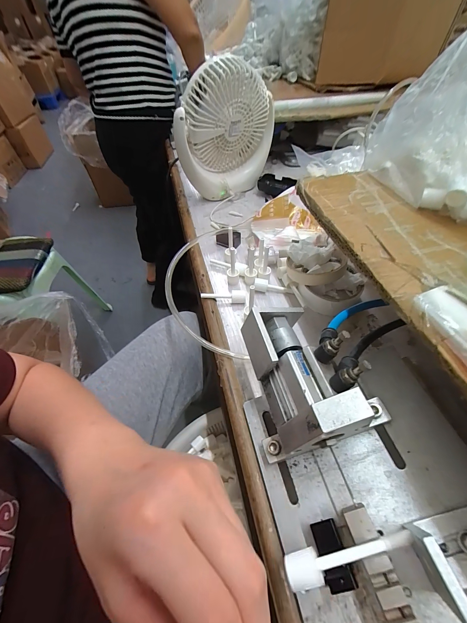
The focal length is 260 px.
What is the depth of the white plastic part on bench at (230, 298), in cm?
37.8
